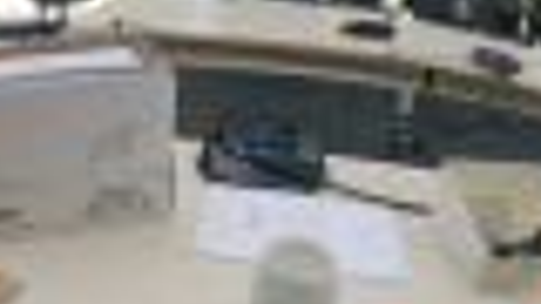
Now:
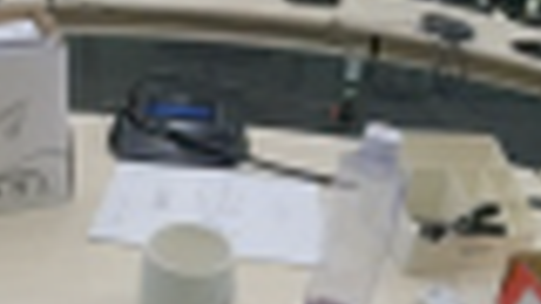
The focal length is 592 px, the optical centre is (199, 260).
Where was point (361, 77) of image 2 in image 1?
[414, 110]
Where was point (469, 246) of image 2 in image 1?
[531, 265]
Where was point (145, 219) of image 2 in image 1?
[242, 236]
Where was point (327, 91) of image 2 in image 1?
[380, 122]
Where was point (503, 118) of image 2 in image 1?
out of view
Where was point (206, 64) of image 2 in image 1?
[263, 94]
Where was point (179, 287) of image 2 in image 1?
[293, 293]
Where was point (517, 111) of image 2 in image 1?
out of view
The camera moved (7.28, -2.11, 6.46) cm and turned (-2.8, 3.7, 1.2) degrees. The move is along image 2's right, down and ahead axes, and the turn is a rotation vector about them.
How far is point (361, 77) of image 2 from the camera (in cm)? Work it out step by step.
Match in image 1: (414, 110)
Lens distortion: too large to triangulate
Depth ≈ 222.4 cm
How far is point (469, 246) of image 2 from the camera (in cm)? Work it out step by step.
Match in image 1: (531, 265)
Lens distortion: too large to triangulate
Depth ≈ 70.6 cm
